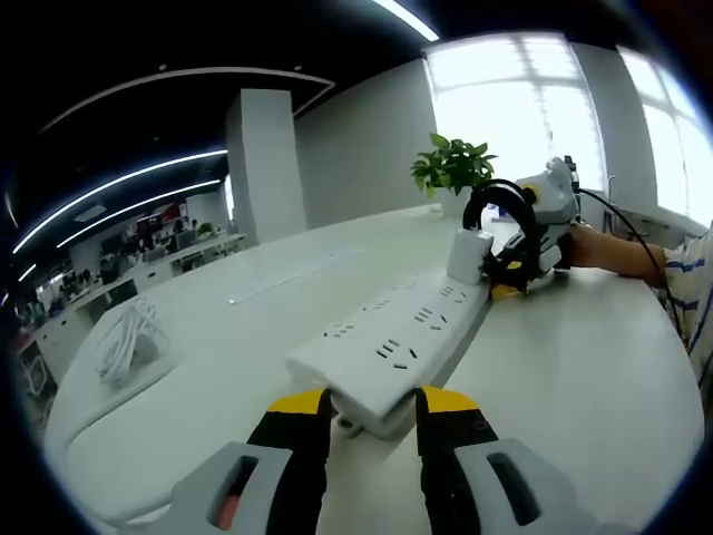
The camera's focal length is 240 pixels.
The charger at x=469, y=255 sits 22 centimeters from the camera.
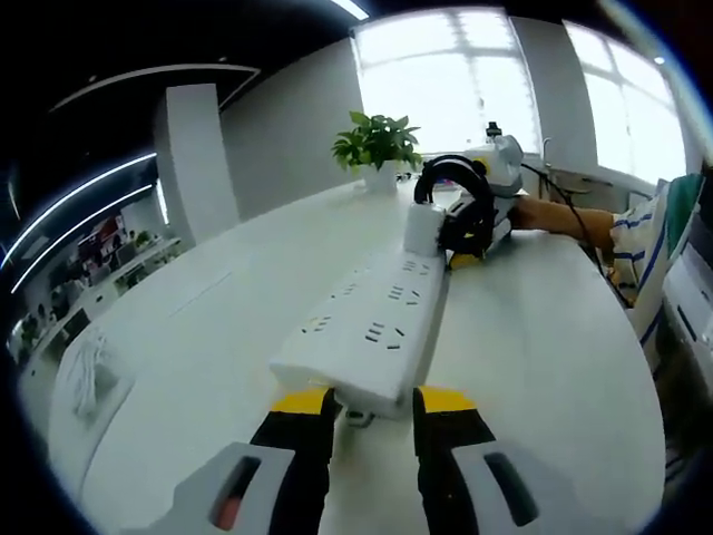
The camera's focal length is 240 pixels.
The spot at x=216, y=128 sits 185 centimeters from the camera.
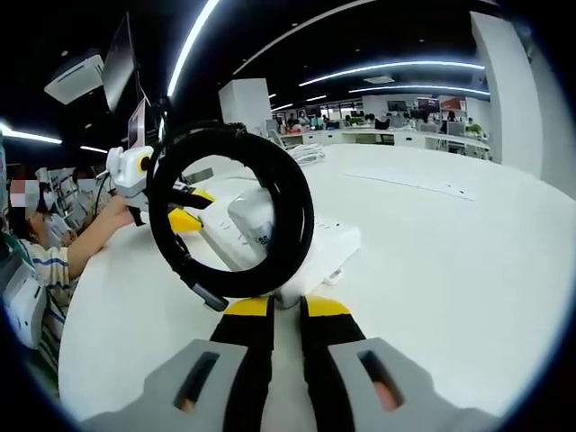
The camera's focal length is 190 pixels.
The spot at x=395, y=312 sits 10 centimeters from the camera.
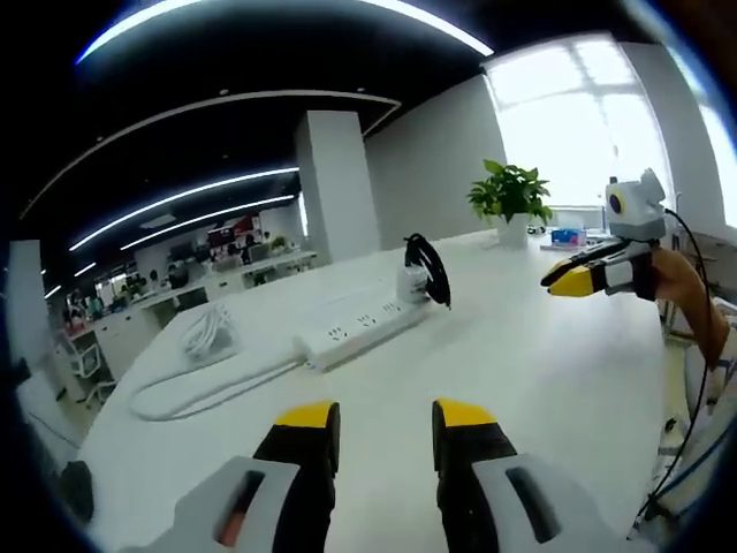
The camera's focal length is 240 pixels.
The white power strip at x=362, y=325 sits 31 centimeters from the camera.
